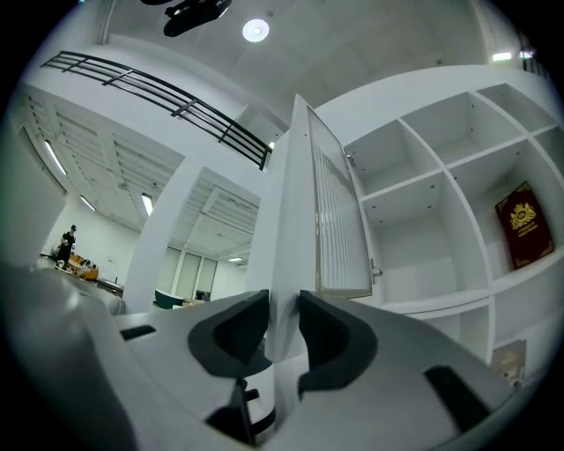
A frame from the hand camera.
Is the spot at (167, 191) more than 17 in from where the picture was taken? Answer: yes
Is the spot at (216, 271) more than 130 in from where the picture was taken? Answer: yes
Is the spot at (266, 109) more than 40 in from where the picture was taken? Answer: yes
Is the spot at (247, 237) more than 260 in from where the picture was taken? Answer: no
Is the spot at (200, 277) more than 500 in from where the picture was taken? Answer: no
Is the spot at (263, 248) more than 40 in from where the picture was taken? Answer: yes
